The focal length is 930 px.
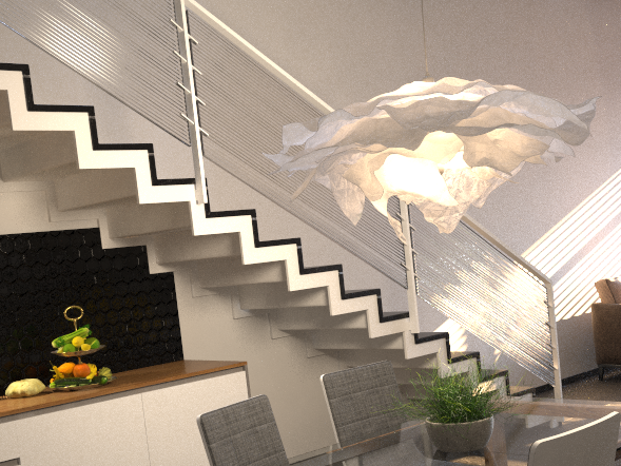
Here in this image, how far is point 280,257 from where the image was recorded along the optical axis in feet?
16.3

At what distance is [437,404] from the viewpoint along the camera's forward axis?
327cm

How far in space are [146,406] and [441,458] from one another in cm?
198

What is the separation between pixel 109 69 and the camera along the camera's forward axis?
428 centimetres

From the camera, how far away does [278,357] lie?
6071 millimetres

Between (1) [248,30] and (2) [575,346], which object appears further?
(2) [575,346]

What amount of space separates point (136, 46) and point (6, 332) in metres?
1.62

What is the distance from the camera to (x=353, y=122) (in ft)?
10.7

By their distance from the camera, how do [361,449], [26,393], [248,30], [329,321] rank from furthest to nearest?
1. [248,30]
2. [329,321]
3. [26,393]
4. [361,449]

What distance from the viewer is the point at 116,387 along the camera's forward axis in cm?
457

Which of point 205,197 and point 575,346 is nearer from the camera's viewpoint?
point 205,197

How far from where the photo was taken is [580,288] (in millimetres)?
8637

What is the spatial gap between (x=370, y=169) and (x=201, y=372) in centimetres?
223

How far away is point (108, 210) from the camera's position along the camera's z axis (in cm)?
524

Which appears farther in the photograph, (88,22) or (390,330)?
(390,330)

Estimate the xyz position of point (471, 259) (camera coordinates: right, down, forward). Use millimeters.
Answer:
(1028, 175, 6000)

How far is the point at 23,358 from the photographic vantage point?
4.84 m

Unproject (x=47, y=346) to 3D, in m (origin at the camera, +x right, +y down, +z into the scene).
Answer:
(-1.41, 0.61, 4.94)

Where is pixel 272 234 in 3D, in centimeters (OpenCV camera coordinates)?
(-25, 1, 613)

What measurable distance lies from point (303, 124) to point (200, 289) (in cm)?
283

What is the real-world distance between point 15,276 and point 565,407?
9.33 feet

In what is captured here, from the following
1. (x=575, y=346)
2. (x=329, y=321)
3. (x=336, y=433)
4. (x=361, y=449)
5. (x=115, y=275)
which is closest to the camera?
(x=361, y=449)

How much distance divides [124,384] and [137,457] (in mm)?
373
